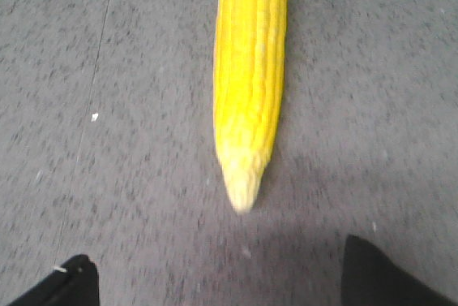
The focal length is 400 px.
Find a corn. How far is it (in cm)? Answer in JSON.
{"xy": [251, 18], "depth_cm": 26.8}
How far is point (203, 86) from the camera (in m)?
0.304
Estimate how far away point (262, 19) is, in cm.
26.7
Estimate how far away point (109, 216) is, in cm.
27.2
